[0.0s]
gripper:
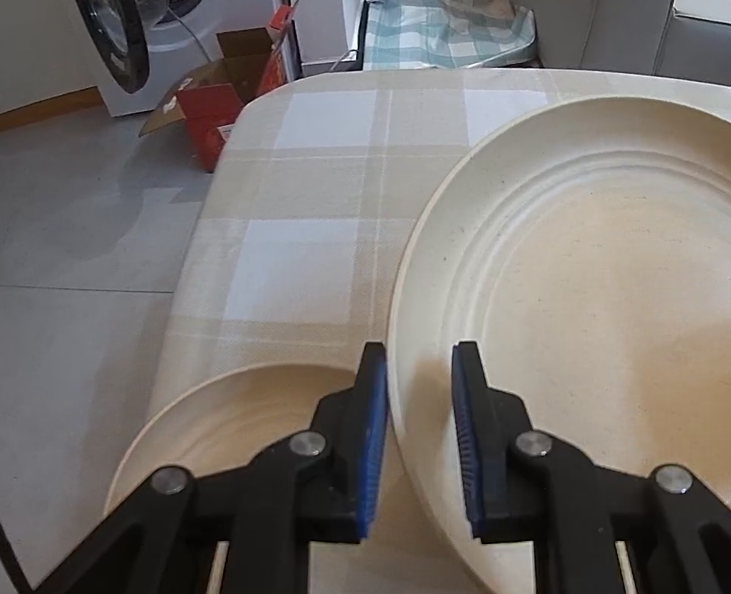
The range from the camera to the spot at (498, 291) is 16 centimeters.
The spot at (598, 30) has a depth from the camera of 70 centimeters.
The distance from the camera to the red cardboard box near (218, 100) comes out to 82 centimeters.
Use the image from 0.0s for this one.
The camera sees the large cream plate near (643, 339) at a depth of 14 centimeters.
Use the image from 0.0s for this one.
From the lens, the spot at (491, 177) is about 15 centimeters away.
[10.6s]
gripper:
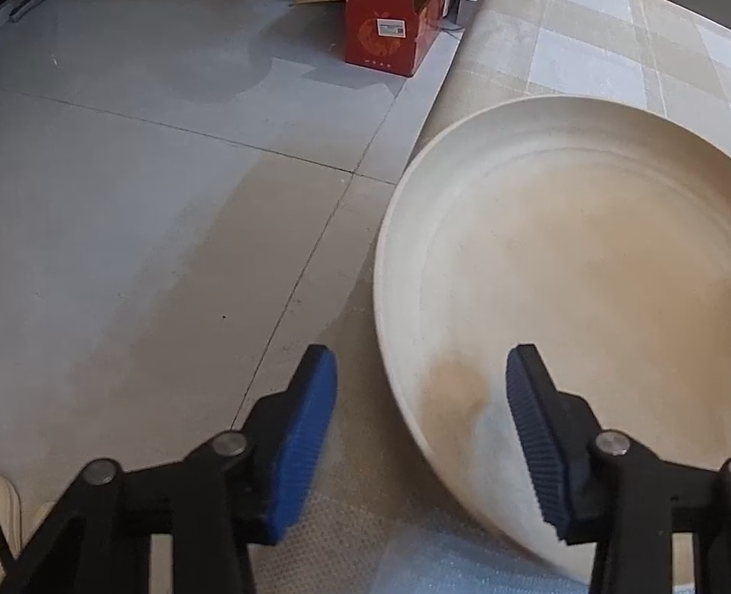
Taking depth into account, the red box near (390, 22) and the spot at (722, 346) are 89 centimeters apart.
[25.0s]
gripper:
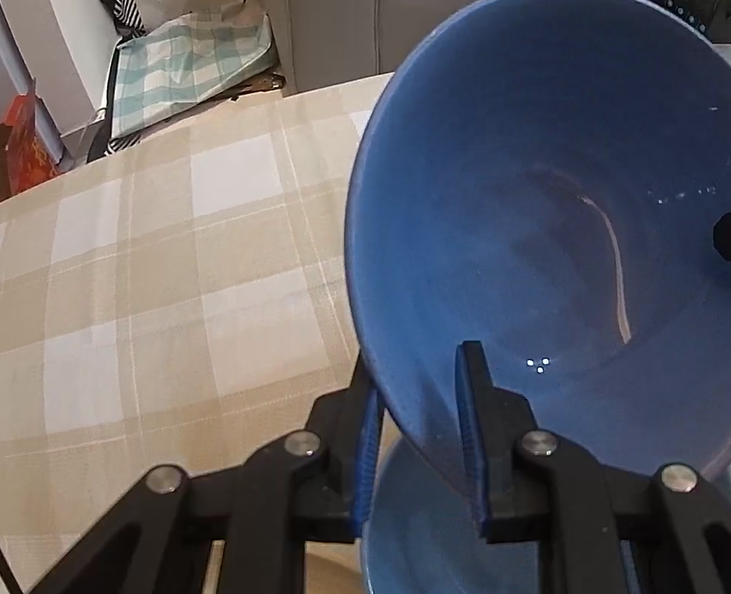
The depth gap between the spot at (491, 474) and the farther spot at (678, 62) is 5 centimeters.
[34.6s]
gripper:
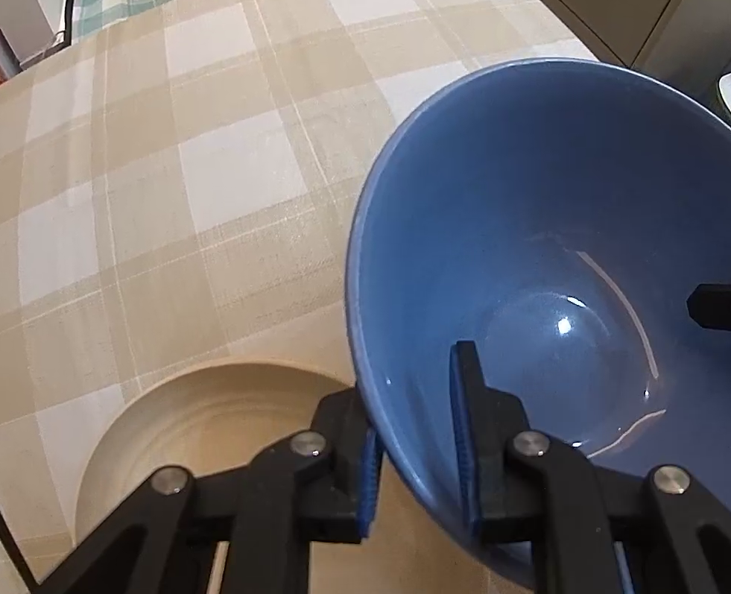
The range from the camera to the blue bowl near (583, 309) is 17 centimeters.
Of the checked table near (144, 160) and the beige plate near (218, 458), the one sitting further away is the checked table.
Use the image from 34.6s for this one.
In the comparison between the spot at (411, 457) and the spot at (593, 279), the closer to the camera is the spot at (411, 457).
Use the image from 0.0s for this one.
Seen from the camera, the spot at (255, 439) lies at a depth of 22 centimeters.
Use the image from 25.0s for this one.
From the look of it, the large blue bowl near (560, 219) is 18 centimeters from the camera.
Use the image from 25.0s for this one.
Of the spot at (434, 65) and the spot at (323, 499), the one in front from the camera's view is the spot at (323, 499).
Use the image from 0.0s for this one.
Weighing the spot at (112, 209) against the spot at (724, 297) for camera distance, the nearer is the spot at (724, 297).
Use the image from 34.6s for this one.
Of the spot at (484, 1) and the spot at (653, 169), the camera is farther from the spot at (484, 1).
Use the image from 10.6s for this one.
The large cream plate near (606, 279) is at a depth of 16 centimeters.
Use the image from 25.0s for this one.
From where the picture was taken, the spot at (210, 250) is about 34 centimeters away.
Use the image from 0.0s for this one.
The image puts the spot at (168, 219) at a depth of 95 centimeters.
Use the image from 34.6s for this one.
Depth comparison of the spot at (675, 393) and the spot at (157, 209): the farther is the spot at (157, 209).
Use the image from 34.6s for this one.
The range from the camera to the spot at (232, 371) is 22 centimeters.
